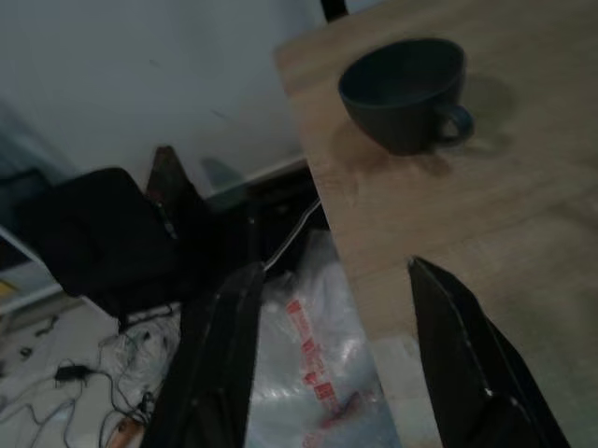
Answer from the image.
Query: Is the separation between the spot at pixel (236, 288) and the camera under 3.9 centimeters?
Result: No
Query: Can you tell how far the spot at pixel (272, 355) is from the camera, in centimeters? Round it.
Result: 74 centimeters
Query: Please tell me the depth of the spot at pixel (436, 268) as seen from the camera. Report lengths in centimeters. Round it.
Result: 10 centimeters
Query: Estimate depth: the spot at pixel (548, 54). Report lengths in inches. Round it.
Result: 14 inches
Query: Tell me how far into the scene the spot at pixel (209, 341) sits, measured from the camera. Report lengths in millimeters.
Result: 73 millimeters
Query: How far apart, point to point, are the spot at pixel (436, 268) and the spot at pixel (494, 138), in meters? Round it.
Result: 0.24 meters
